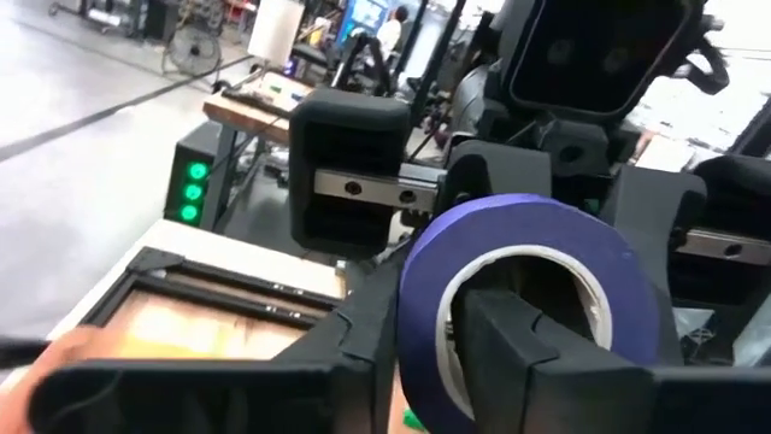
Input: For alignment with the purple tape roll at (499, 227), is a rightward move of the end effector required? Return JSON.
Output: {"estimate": true}
